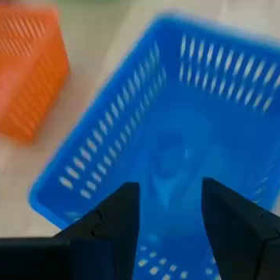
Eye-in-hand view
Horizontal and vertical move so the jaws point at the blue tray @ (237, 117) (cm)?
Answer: 6.1 centimetres to the right, 0.7 centimetres up
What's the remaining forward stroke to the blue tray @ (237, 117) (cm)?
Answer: 9.5 centimetres
